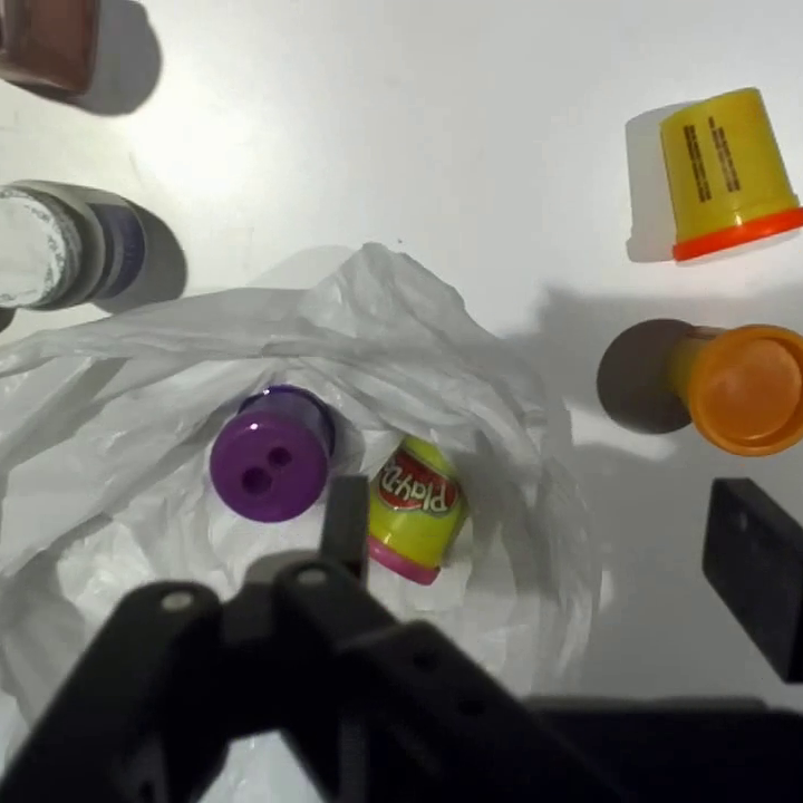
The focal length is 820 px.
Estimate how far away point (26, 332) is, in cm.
36.1
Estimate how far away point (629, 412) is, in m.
0.37
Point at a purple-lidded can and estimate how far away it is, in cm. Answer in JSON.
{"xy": [271, 450], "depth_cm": 31.2}
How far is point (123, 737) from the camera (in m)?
0.09
